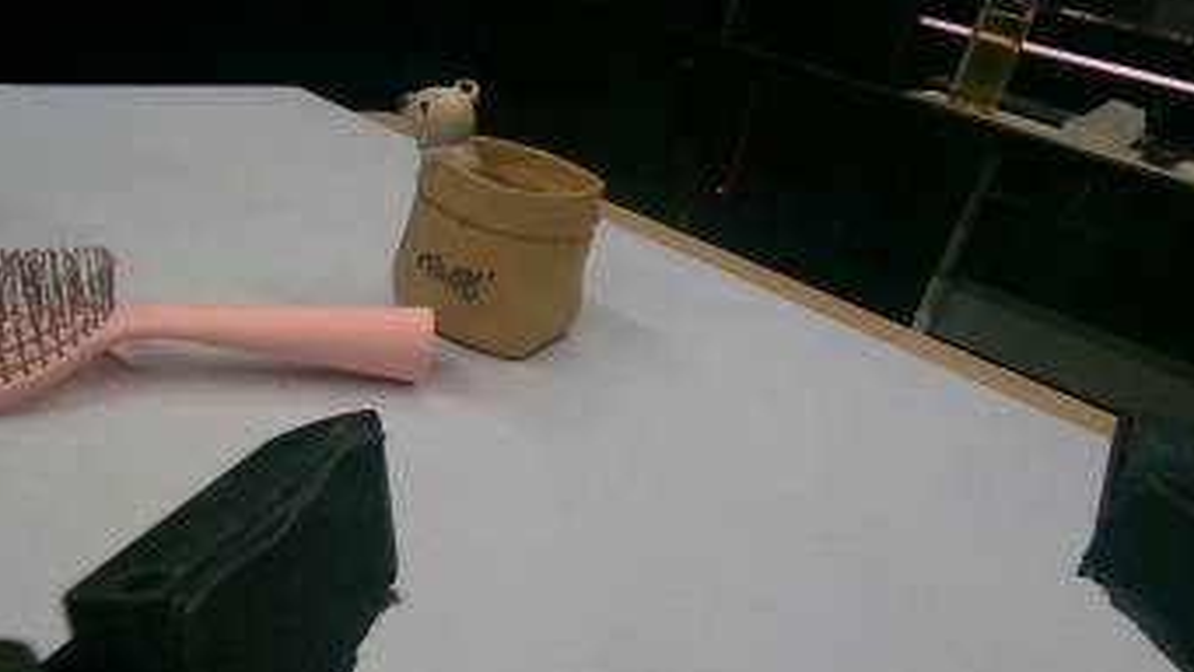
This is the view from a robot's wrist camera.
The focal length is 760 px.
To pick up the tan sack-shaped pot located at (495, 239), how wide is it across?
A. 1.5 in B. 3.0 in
B. 3.0 in
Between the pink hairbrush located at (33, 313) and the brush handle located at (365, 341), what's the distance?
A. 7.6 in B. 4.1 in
B. 4.1 in
